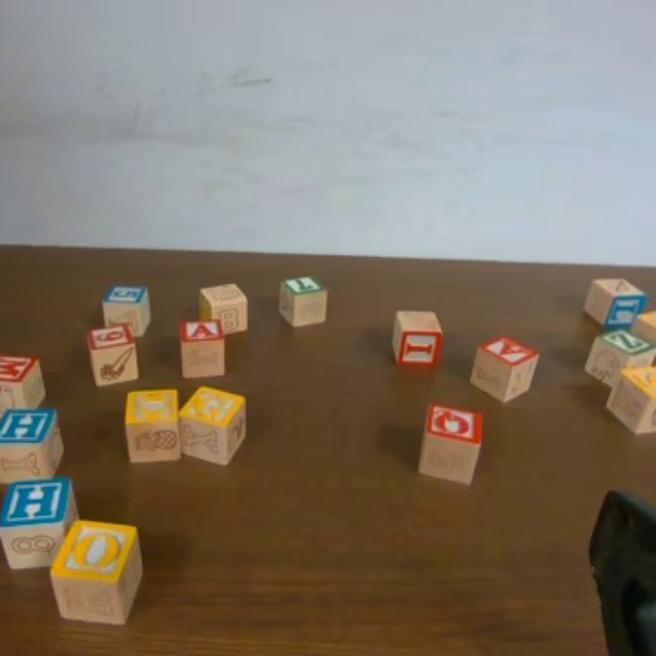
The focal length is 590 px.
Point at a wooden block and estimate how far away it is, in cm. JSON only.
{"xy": [95, 573], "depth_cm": 25.2}
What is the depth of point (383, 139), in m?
0.567
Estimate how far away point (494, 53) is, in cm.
52.4
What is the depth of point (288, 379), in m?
0.431
